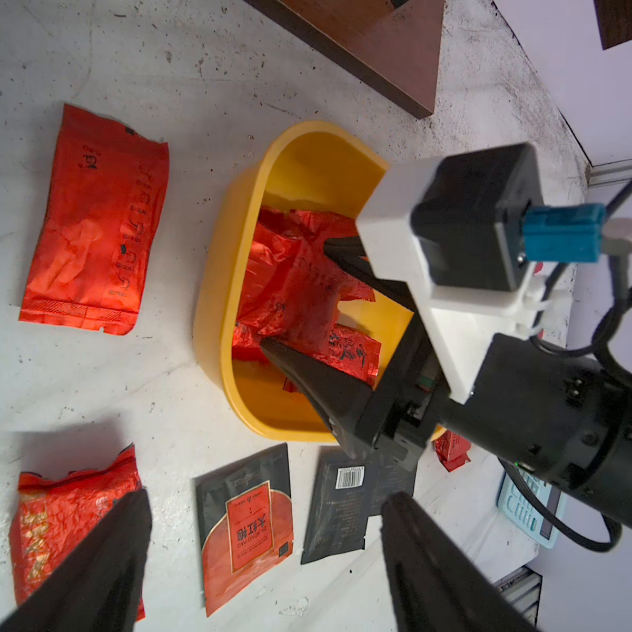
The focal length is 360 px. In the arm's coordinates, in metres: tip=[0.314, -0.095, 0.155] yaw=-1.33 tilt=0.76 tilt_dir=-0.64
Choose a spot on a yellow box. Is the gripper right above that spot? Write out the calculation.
Yellow box: at (319, 154)
Going straight down, the gripper lands at: (130, 401)
Offset right in the image ~ 0.093 m
Offset up in the image ~ 0.136 m
Image right, in the arm's axes = (cos(yaw), sin(yaw)) = (cos(-1.33), sin(-1.33)) = (0.238, -0.971)
Image up, in the arm's axes = (-sin(yaw), cos(yaw)) = (0.971, 0.238)
Move = offset right * image right + offset up * image up = 0.093 * (0.238, -0.971) + 0.136 * (0.971, 0.238) = (0.154, -0.058) m
New position = tip + move = (0.314, -0.095) + (0.154, -0.058) = (0.468, -0.153) m
Length of the move = sqrt(0.154**2 + (-0.058)**2) = 0.165 m
Lined up (within 0.02 m)? 0.165 >= 0.02, so no
